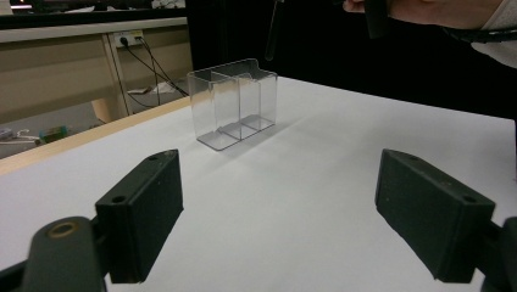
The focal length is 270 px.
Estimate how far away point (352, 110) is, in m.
0.505
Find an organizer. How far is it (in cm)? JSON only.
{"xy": [232, 88], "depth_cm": 34.6}
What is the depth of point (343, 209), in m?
0.277
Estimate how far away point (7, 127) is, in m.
1.857
